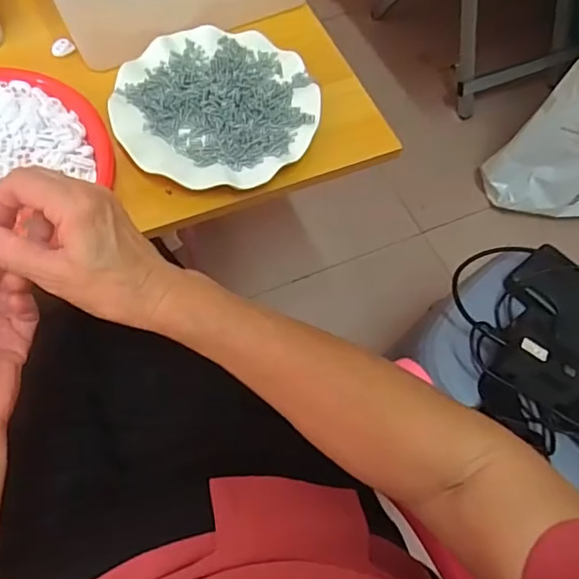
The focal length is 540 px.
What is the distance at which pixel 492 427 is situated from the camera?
31.7 centimetres

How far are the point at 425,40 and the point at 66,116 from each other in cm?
85.4

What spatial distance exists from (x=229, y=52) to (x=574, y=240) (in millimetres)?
806

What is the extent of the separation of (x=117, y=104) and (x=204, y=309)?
240mm

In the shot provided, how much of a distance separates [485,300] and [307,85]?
1.111 feet

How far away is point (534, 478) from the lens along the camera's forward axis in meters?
0.30

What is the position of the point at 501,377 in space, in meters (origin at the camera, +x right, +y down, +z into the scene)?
(0.215, 0.089, 0.600)

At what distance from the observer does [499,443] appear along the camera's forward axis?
0.31m

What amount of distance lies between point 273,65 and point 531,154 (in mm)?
592

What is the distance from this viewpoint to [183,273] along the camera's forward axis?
33.6 cm

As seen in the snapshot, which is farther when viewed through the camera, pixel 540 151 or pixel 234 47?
pixel 540 151

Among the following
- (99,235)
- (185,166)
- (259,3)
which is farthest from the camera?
(259,3)

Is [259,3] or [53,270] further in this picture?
[259,3]

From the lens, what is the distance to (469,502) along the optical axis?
312mm

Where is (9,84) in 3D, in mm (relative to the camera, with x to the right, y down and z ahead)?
(-255, -187, 457)

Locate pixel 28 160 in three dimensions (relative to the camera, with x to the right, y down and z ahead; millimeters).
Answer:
(-232, -114, 447)

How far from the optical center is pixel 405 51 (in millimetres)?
1137

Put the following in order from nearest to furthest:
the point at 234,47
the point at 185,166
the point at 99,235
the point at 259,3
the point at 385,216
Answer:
the point at 99,235 < the point at 185,166 < the point at 234,47 < the point at 259,3 < the point at 385,216

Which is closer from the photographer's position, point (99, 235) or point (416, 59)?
point (99, 235)

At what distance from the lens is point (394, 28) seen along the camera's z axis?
1141 millimetres

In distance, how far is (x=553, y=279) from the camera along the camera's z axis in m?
0.66

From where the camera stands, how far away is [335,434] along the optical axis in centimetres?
34.8

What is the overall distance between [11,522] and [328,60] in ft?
1.61
